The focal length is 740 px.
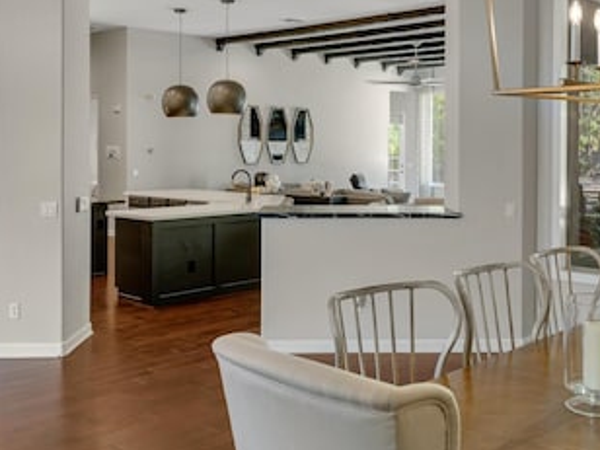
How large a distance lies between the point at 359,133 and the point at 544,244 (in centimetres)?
904

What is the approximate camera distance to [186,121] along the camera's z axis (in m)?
11.3

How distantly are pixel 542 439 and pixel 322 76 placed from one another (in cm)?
1162

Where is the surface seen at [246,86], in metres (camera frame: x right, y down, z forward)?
(-0.84, -2.20, 11.73)

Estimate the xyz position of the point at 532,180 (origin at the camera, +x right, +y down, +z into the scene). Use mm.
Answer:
(1537, -295, 4783)

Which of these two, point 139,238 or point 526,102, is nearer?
point 526,102

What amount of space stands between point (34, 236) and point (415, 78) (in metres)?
10.4

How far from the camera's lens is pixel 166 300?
6.54m

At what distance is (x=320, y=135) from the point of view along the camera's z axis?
42.5ft

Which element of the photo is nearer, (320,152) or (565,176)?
(565,176)

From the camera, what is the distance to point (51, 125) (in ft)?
15.9

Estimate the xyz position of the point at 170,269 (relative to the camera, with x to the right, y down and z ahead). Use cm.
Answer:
(-110, 37, 652)

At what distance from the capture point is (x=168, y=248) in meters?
6.51

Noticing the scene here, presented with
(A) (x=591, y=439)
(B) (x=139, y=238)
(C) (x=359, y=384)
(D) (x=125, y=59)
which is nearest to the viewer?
(C) (x=359, y=384)

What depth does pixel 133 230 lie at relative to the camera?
659 cm

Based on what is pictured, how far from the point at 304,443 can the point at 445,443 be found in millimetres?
216

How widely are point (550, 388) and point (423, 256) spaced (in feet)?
9.34

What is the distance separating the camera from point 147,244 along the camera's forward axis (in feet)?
21.2

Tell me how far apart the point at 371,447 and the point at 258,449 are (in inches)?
11.0

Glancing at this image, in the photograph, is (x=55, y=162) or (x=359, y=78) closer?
(x=55, y=162)

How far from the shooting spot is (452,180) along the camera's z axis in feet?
15.7

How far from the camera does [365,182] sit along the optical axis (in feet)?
45.2

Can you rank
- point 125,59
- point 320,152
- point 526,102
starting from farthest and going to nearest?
point 320,152
point 125,59
point 526,102
